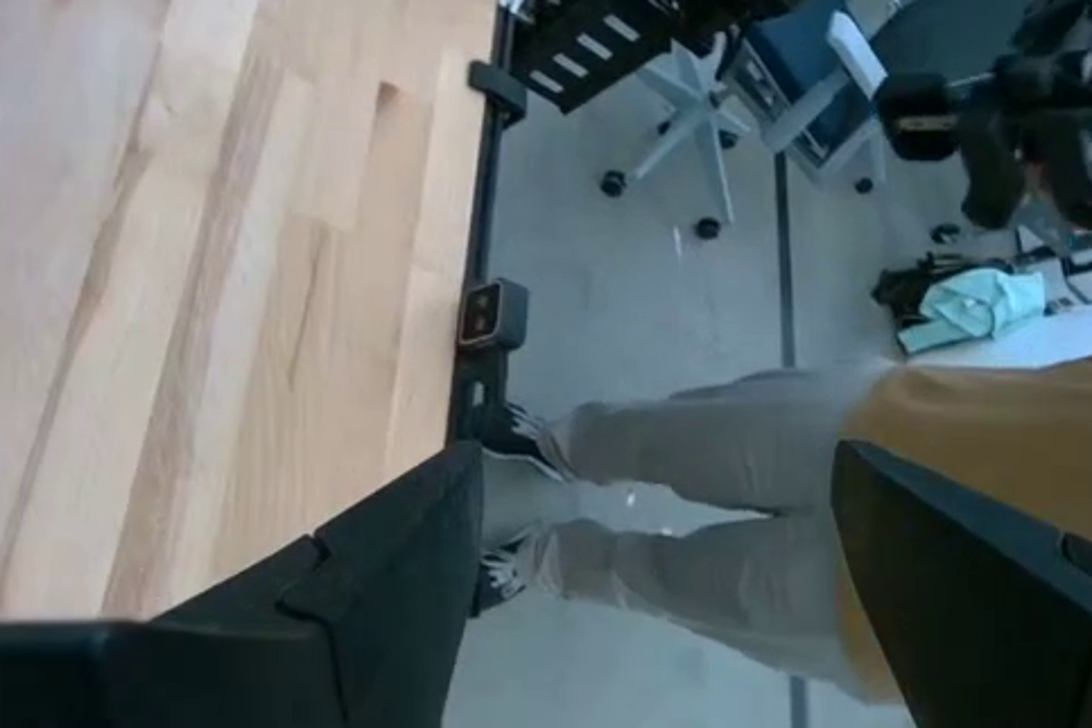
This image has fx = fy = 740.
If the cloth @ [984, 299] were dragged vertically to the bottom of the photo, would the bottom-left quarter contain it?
No.
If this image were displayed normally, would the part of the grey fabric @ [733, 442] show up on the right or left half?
Right.
